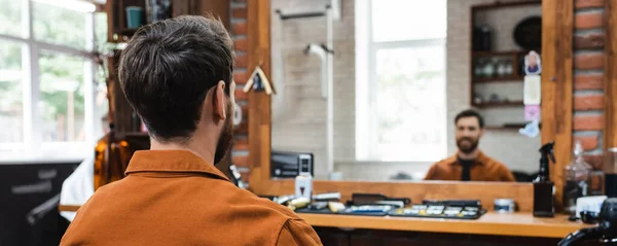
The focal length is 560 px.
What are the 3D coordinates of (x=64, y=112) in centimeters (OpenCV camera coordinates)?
(-277, -12, 636)

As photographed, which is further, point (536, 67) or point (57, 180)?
point (57, 180)

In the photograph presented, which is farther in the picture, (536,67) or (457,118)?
(457,118)

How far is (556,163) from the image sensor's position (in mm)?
2307

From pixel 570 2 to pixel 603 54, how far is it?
25cm

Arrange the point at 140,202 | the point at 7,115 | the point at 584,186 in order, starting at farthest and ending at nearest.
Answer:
the point at 7,115, the point at 584,186, the point at 140,202

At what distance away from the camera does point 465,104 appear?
2930mm

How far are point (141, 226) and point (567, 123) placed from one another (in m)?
1.91

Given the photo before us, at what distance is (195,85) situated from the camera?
3.26 feet

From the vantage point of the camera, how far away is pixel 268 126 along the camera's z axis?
2.80 meters

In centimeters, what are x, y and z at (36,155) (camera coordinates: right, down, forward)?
(-280, 34, 578)

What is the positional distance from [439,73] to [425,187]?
33.5 inches

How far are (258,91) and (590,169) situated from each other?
1518 millimetres

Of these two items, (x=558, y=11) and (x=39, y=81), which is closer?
(x=558, y=11)

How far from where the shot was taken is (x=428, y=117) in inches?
122

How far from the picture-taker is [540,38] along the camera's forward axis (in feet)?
7.72

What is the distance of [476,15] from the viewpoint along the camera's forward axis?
2.89m

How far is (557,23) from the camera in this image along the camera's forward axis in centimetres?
230

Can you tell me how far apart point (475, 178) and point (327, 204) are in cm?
66

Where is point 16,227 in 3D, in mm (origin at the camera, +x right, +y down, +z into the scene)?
(-1519, 546, 2924)

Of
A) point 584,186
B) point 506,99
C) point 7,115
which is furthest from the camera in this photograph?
point 7,115

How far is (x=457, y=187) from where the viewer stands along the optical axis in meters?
2.45

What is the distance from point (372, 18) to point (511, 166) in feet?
3.86
